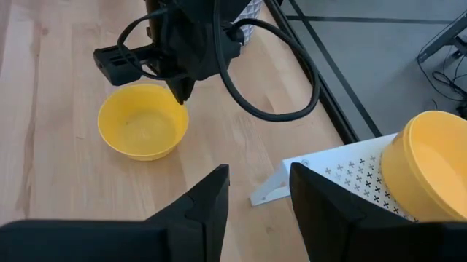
**Question:** How far past the fingertips, in the pointing direction, is the yellow bowl @ (143,117) (mm)? Tell me briefly.
**Answer:** 262 mm from the fingertips.

**Question:** Is the yellow bowl @ (143,117) rightward of where the gripper currently is? True or false?
**Answer:** false

